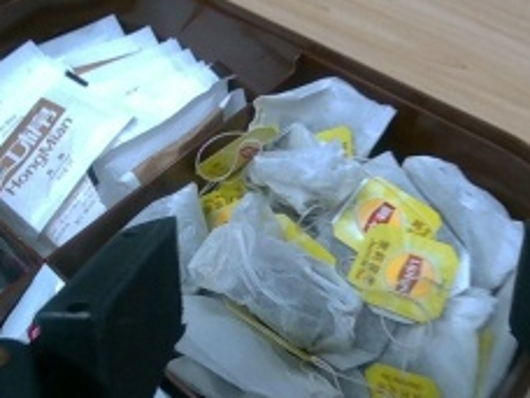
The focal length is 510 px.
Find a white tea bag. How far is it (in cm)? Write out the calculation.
Pixel: (326, 105)
Edge pixels: (268, 95), (384, 127)
Apparent size = √((384 - 268)² + (127 - 95)²) = 120 px
Physical size ≈ 4.5 cm
Depth = focal length · physical size / apparent size = 510 · 4.5 / 120 = 19.1 cm
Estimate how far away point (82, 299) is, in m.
0.068
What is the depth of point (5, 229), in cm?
16.0
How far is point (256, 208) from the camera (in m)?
0.154
